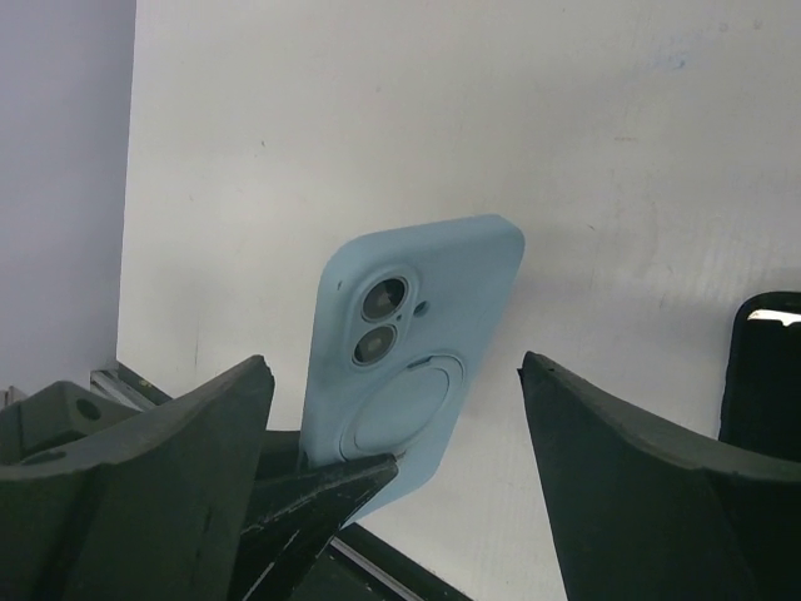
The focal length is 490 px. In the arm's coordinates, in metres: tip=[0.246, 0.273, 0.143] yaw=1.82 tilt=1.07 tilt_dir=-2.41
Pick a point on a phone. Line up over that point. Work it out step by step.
Phone: pixel (413, 338)
Spot straight below the gripper: (466, 355)
Error right in the picture ≈ -0.002 m
Error up in the picture ≈ 0.007 m
Picture right, in the arm's axes = (cos(yaw), sin(yaw)) = (cos(1.82), sin(1.82)) = (-0.247, 0.969)
Picture up, in the arm's axes = (-sin(yaw), cos(yaw)) = (-0.969, -0.247)
Move = error right × picture right + error up × picture up = -0.002 × (-0.247, 0.969) + 0.007 × (-0.969, -0.247) = (-0.006, -0.004) m
New position = tip + move = (0.246, 0.273) + (-0.006, -0.004) = (0.240, 0.269) m
Length of the move = √((-0.006)² + (-0.004)²) = 0.007 m
Lined up before the move (within 0.02 m)? 0.007 < 0.02, so yes
